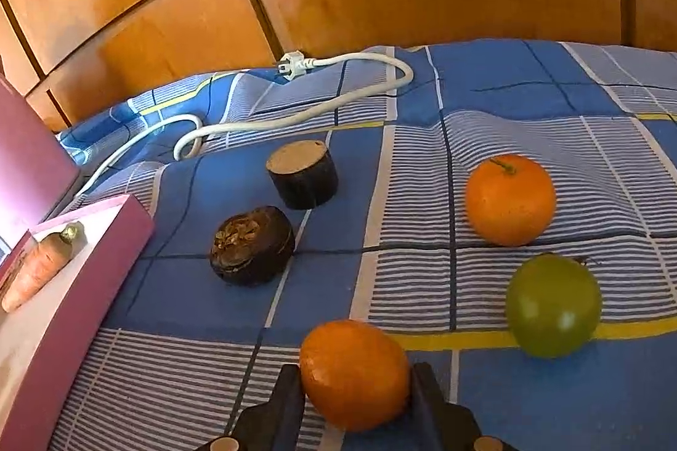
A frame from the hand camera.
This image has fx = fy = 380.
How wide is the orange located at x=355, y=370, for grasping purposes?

Looks like 3.2 cm.

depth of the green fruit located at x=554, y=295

10.6 cm from the camera.

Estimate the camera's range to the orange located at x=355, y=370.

Estimated at 10.6 cm.

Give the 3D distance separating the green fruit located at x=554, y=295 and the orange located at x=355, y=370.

That's roughly 6.5 cm.

